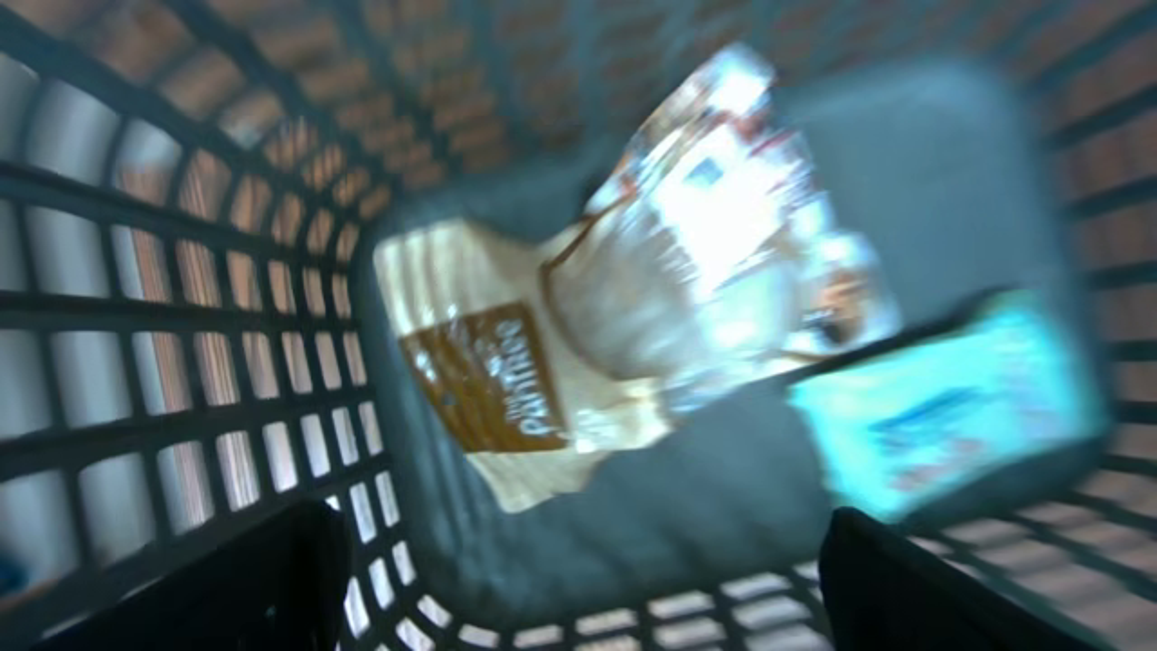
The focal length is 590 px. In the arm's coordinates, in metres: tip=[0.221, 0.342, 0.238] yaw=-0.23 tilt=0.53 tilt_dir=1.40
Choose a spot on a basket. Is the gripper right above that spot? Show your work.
Basket: pixel (165, 364)
Where the gripper would land: (591, 424)
Gap right in the picture: about -0.129 m
Gap up in the picture: about 0.027 m
Picture right, in the arm's axes = (cos(yaw), sin(yaw)) = (cos(-0.23), sin(-0.23)) = (0.974, -0.228)
Picture up, in the arm's axes = (-sin(yaw), cos(yaw)) = (0.228, 0.974)
Move = gap right * picture right + gap up * picture up = -0.129 * (0.974, -0.228) + 0.027 * (0.228, 0.974) = (-0.119, 0.056) m
Target = tip + move = (0.221, 0.342) + (-0.119, 0.056) = (0.102, 0.398) m
Distance to move = sqrt((-0.119)^2 + 0.056^2) = 0.132 m
Lined up (within 0.02 m)? 0.132 >= 0.02, so no
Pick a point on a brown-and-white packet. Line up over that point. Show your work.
Brown-and-white packet: pixel (490, 387)
Where the gripper would land: (591, 424)
Gap right in the picture: about -0.053 m
Gap up in the picture: about 0.018 m
Picture right, in the arm's axes = (cos(yaw), sin(yaw)) = (cos(-0.23), sin(-0.23)) = (0.974, -0.228)
Picture up, in the arm's axes = (-sin(yaw), cos(yaw)) = (0.228, 0.974)
Move = gap right * picture right + gap up * picture up = -0.053 * (0.974, -0.228) + 0.018 * (0.228, 0.974) = (-0.048, 0.030) m
Target = tip + move = (0.221, 0.342) + (-0.048, 0.030) = (0.173, 0.372) m
Distance to move = sqrt((-0.048)^2 + 0.030^2) = 0.057 m
Lined up before the move (within 0.02 m)? 0.057 >= 0.02, so no
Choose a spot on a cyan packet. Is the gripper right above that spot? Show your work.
Cyan packet: pixel (950, 407)
Where the gripper would land: (591, 424)
Gap right in the picture: about 0.171 m
Gap up in the picture: about 0.012 m
Picture right, in the arm's axes = (cos(yaw), sin(yaw)) = (cos(-0.23), sin(-0.23)) = (0.974, -0.228)
Picture up, in the arm's axes = (-sin(yaw), cos(yaw)) = (0.228, 0.974)
Move = gap right * picture right + gap up * picture up = 0.171 * (0.974, -0.228) + 0.012 * (0.228, 0.974) = (0.169, -0.027) m
Target = tip + move = (0.221, 0.342) + (0.169, -0.027) = (0.390, 0.315) m
Distance to move = sqrt(0.169^2 + (-0.027)^2) = 0.171 m
Lined up (within 0.02 m)? 0.171 >= 0.02, so no
